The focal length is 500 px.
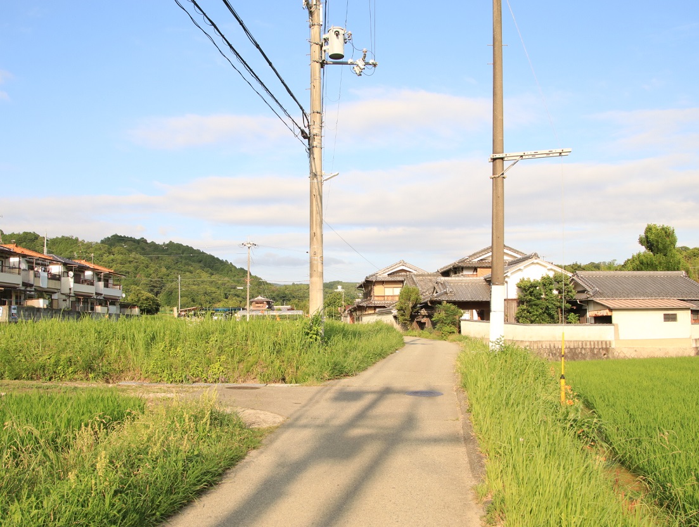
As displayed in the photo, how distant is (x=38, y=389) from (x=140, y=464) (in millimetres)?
5758

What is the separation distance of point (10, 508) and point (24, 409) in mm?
3017

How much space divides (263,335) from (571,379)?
7.75 meters

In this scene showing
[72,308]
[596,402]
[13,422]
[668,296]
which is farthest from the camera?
[72,308]

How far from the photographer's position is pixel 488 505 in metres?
4.03

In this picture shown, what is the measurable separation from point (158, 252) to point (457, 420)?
7639cm

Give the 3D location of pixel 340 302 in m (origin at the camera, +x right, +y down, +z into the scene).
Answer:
(-1.28, 5.63, 72.56)

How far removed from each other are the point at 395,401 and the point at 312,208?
545 cm

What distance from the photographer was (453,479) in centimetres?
477

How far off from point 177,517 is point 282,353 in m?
7.12

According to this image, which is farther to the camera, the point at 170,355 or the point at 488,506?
the point at 170,355

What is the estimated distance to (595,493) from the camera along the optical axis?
12.2 ft

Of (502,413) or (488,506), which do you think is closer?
(488,506)

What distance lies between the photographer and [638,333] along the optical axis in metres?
23.7

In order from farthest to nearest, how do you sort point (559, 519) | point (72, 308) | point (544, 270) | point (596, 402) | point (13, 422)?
point (72, 308) → point (544, 270) → point (596, 402) → point (13, 422) → point (559, 519)

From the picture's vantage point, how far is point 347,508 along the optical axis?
13.4ft

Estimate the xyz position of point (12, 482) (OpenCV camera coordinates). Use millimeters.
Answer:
(-2479, 1613, 3697)

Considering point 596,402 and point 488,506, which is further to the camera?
point 596,402

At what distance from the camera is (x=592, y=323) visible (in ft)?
87.5

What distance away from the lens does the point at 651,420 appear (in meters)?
7.37

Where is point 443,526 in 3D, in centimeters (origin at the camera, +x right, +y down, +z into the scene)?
(71, 198, 377)

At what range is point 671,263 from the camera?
1374 inches

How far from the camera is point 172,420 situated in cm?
526
